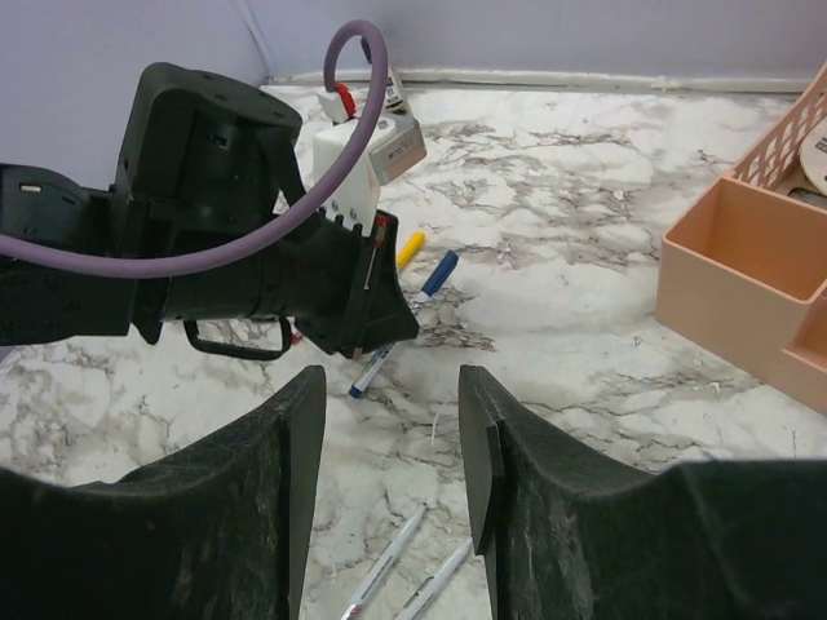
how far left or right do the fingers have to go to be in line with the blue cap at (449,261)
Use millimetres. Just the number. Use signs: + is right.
+38

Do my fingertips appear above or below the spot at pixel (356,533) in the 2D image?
above

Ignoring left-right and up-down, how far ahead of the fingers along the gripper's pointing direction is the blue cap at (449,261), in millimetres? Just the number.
223

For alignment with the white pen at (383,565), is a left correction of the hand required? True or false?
true

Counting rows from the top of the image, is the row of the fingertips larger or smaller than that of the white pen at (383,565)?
smaller

